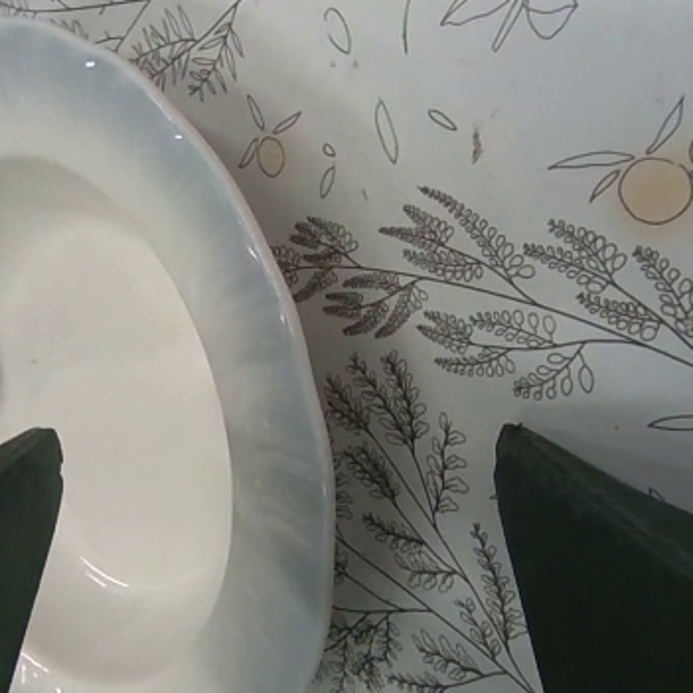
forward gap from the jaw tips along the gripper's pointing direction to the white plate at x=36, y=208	8.9 cm
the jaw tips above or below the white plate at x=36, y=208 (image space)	below
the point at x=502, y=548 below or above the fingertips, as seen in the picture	below
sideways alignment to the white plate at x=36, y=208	left: 7.0 cm
